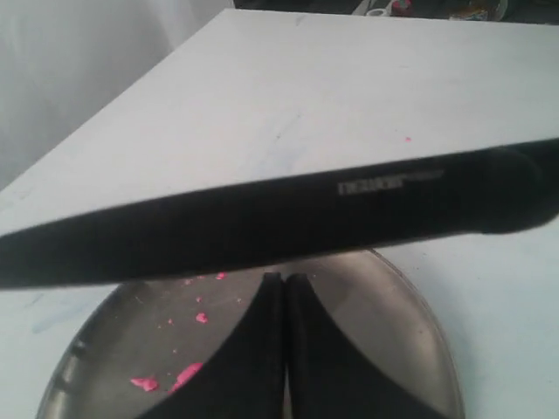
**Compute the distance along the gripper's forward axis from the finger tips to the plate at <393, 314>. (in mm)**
The plate at <393, 314>: 138 millimeters.

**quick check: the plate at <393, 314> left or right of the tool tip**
Should be right.

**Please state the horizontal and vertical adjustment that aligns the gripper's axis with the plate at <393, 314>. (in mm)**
It's 74 millimeters right and 105 millimeters down in the gripper's frame.

